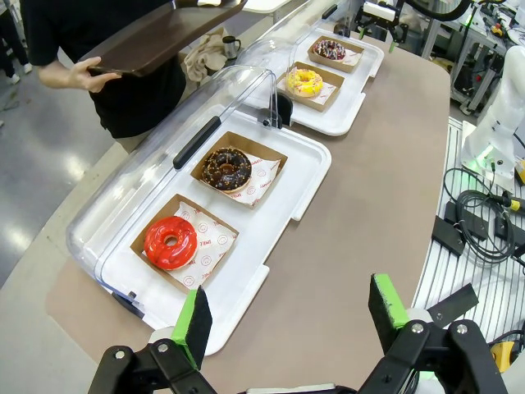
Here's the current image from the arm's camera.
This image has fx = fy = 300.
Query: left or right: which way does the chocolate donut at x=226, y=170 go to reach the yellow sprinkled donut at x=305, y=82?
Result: right
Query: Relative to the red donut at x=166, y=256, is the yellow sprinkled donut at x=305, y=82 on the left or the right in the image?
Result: right
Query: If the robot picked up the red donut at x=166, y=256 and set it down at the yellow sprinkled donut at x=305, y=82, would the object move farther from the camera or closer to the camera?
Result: farther
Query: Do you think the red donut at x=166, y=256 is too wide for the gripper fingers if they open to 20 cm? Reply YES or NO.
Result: NO.
